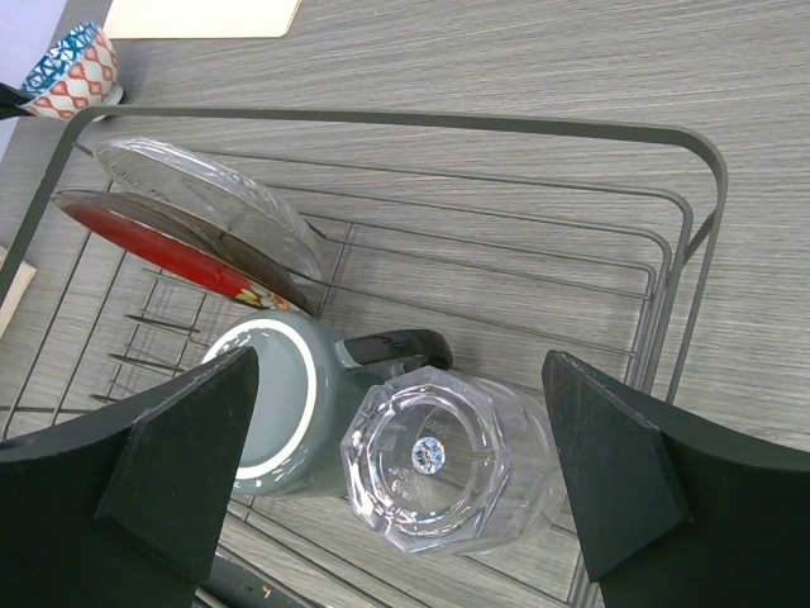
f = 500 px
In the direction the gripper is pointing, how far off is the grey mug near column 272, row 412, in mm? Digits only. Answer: 17
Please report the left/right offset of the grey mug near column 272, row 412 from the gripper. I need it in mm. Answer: left: 54
